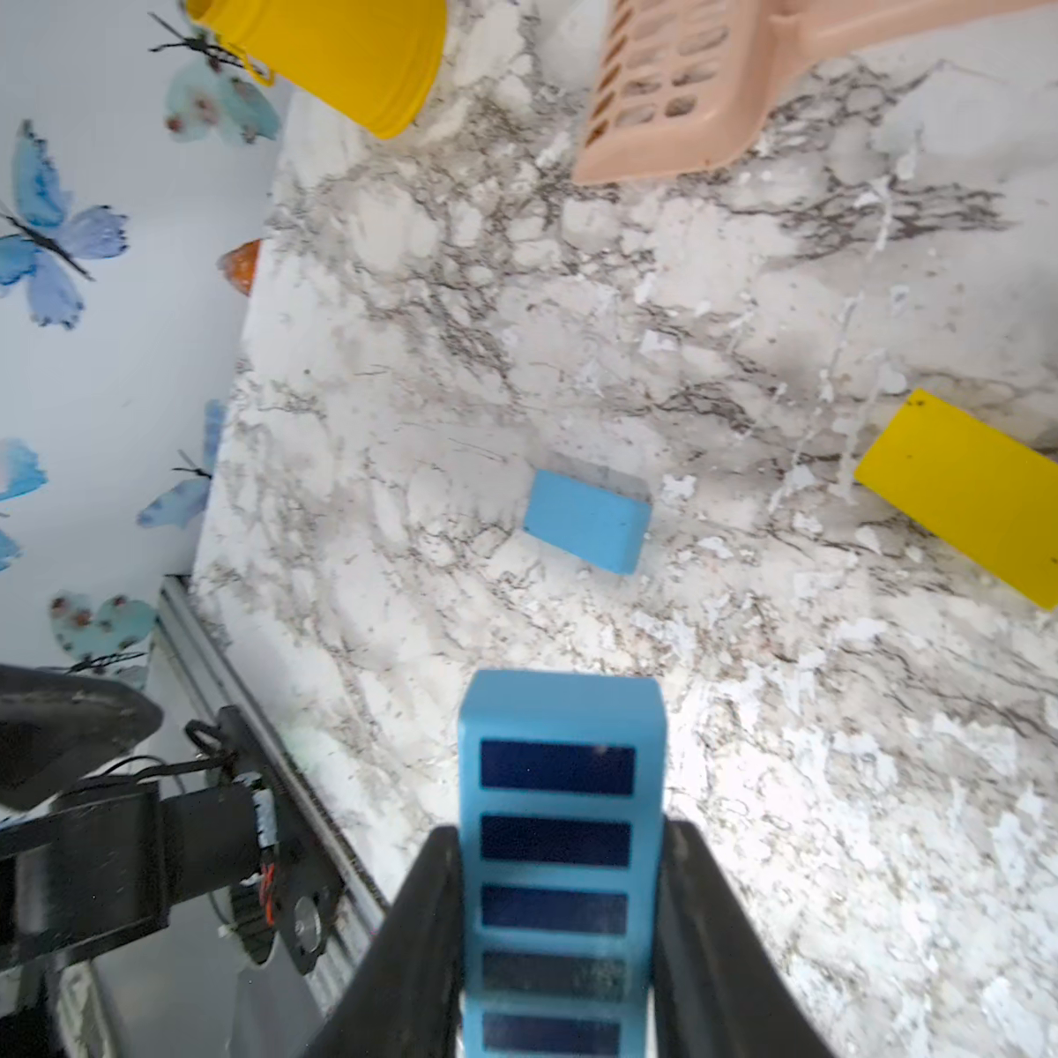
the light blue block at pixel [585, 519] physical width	1.1 in
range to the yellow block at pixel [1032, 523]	6.2 in
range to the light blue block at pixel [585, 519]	10.0 in
